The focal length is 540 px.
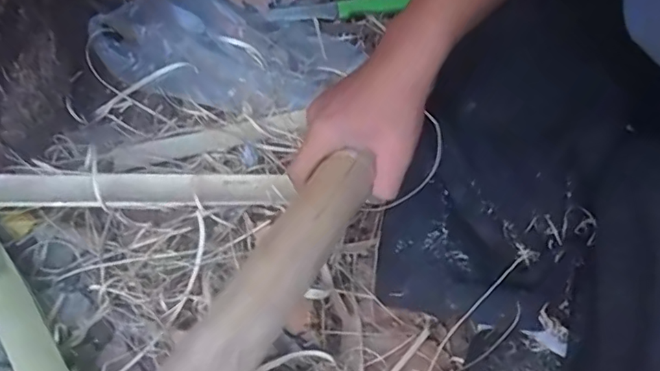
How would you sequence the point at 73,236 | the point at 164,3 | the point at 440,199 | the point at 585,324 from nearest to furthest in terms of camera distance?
the point at 585,324 < the point at 73,236 < the point at 440,199 < the point at 164,3

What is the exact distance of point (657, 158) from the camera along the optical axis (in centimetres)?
36.4

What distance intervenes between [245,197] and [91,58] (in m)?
0.235

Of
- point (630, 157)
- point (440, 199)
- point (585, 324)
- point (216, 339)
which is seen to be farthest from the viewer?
point (440, 199)

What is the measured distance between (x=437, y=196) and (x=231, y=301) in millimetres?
237

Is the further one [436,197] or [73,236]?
[436,197]

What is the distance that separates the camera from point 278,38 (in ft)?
2.062

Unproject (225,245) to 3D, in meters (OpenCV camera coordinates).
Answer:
(-0.086, 0.049, 0.440)

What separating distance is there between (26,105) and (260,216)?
0.212 m

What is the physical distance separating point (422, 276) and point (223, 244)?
0.163 m

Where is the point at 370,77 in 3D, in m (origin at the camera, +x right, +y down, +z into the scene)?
(0.030, -0.079, 0.394)

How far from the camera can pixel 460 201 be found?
0.445m

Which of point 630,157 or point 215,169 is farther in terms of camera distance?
point 215,169

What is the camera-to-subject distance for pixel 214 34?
592 millimetres

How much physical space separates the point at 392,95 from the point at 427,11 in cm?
6.7

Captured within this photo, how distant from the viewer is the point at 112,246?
43.1cm

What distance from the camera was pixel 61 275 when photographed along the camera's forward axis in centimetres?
40.8

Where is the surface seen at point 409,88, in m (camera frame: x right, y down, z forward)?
(0.057, -0.070, 0.388)

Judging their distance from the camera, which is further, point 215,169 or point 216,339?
point 215,169

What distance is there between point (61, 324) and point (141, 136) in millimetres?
194

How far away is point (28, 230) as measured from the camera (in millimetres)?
430

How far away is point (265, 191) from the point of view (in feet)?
1.450

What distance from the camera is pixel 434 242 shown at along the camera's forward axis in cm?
44.6
